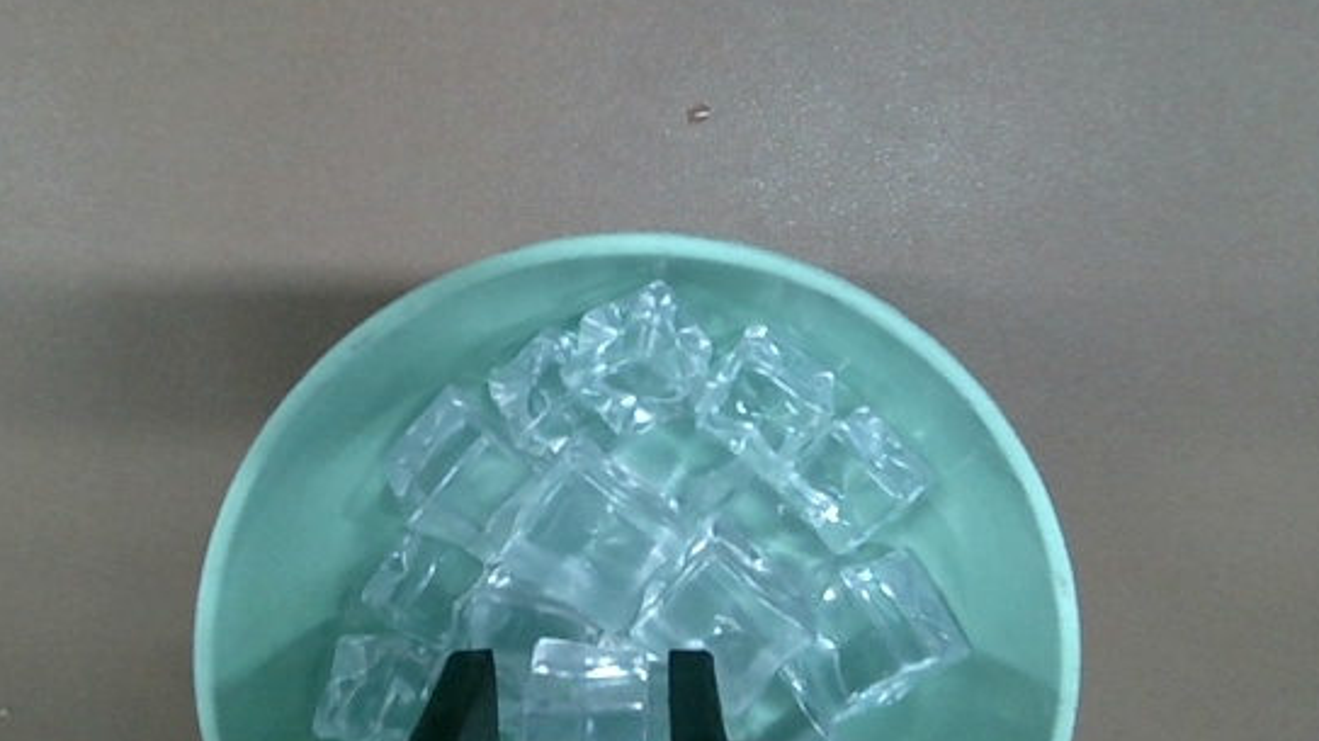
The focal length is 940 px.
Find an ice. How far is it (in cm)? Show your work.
Location: (640, 363)
Edge pixels: (597, 309), (679, 414)
Span in pixels = sqrt((679 - 597)^2 + (414 - 309)^2) = 133 px
True span: about 2.4 cm
Distance = focal length * true span / span in pixels = 940 * 2.4 / 133 = 17.0 cm
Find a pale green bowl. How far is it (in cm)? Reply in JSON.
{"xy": [299, 538], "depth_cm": 15.7}
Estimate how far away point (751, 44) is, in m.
0.182
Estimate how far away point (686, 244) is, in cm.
13.4
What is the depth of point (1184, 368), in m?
0.189
